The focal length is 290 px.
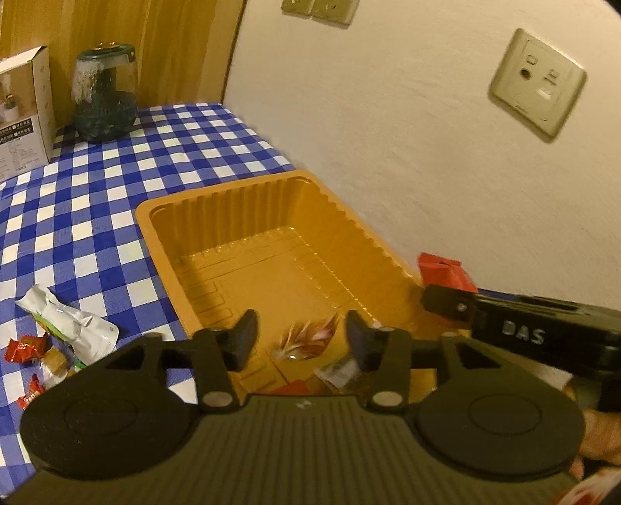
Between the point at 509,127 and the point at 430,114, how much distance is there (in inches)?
3.70

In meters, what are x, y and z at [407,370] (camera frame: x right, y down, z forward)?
(0.029, 0.035, 0.071)

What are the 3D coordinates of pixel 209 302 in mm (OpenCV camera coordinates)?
(-89, 53, 260)

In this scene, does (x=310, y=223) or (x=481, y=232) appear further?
(x=310, y=223)

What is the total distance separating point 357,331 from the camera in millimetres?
112

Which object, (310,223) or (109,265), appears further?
(310,223)

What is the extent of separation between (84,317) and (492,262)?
40.4cm

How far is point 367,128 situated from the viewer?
0.35 meters

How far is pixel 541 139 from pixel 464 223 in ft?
0.43

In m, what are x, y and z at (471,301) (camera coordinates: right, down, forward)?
(0.093, 0.031, 0.138)

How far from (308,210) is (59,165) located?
40.0cm

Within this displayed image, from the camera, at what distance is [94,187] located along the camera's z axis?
0.32 metres

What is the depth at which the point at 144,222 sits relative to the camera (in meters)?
0.22

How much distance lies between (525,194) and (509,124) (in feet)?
0.23

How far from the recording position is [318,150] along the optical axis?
1.404 ft

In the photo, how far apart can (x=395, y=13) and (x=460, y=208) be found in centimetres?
25.1

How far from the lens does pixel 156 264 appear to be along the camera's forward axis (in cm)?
19.9

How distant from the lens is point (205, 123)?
20.05 inches

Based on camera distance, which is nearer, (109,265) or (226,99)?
(109,265)

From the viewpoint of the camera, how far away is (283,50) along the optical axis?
0.41m

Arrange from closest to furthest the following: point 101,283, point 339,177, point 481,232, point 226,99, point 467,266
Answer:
point 101,283, point 481,232, point 467,266, point 339,177, point 226,99

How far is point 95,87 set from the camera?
0.31 meters

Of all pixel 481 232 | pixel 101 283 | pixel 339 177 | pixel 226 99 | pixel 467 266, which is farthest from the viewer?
pixel 226 99
